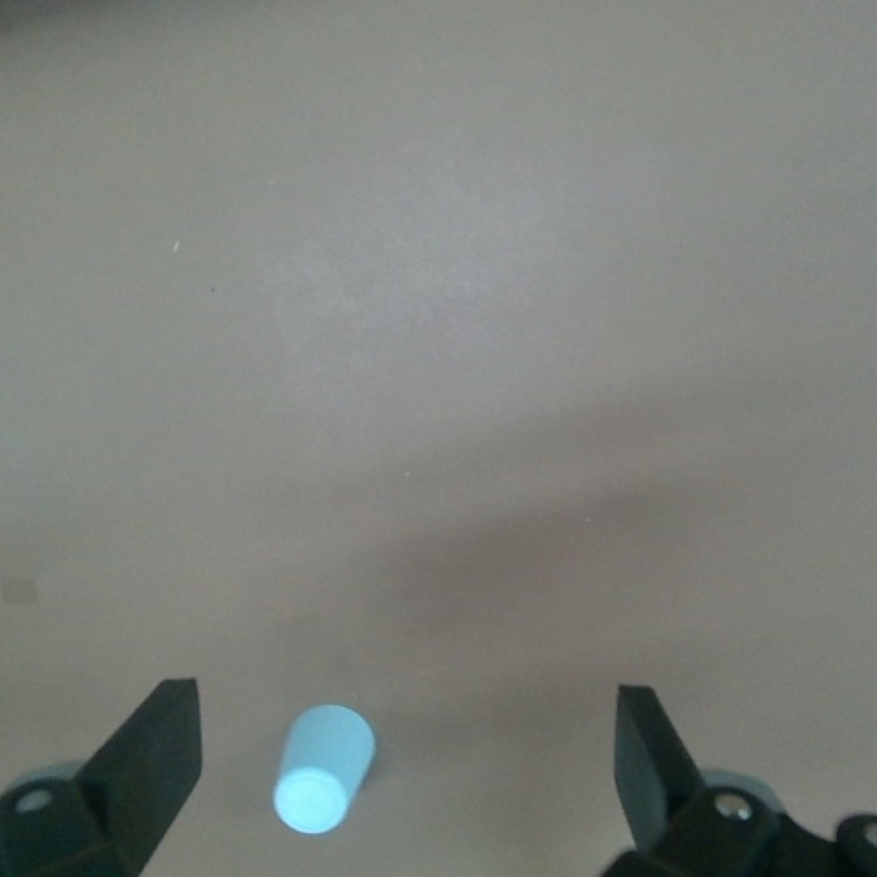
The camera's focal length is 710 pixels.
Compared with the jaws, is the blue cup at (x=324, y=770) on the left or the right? Left
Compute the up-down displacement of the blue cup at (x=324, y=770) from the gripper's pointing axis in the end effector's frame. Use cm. Down 23.3 cm
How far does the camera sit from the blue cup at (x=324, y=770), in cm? Around 53.7 cm
